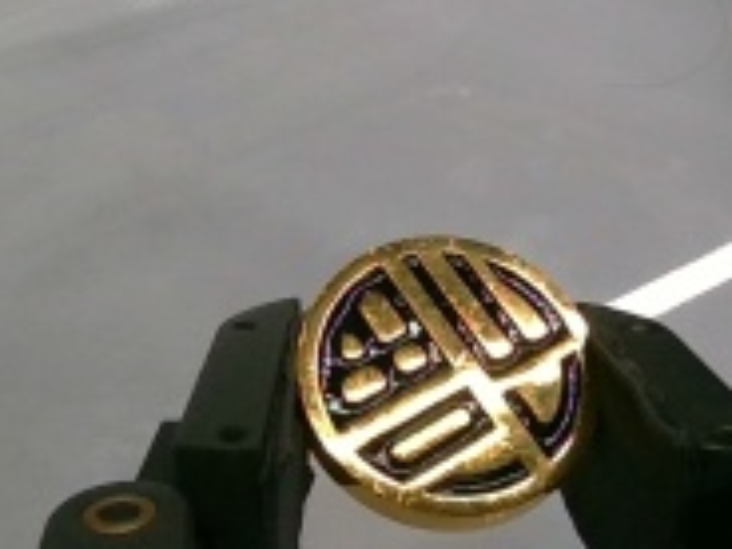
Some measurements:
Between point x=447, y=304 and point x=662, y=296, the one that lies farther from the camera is point x=662, y=296.
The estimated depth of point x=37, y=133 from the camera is 20.7 centimeters.
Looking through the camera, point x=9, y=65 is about 21.6 centimeters away.
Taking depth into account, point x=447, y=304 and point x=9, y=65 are 16.9 centimeters apart.
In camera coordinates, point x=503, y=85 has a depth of 23.2 centimeters.
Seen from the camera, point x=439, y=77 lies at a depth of 23.1 centimeters.
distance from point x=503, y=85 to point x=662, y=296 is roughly 7.0 centimeters
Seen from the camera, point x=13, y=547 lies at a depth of 15.8 centimeters.
